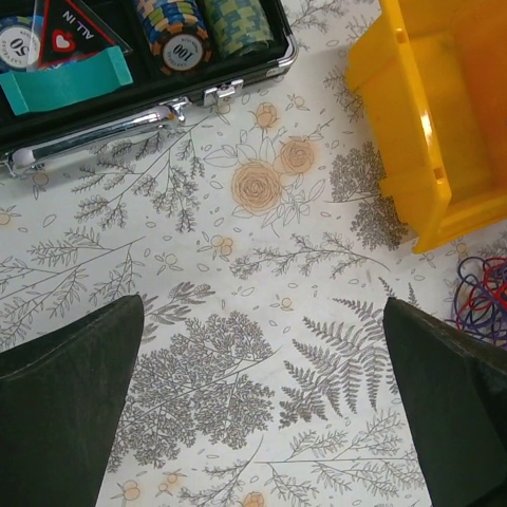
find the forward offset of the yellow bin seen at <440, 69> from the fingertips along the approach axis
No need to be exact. 27cm.
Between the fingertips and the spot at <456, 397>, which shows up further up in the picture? The fingertips.
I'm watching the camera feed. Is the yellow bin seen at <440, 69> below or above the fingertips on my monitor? Above.
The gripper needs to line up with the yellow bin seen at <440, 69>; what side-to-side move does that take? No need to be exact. 15cm to the right.
